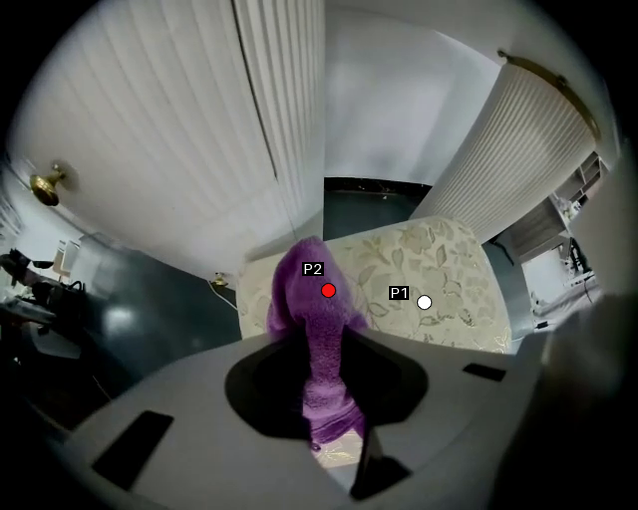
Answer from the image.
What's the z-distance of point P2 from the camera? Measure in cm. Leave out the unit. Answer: 7.8
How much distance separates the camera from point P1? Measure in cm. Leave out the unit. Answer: 13.6
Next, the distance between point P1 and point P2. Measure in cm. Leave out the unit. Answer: 12.5
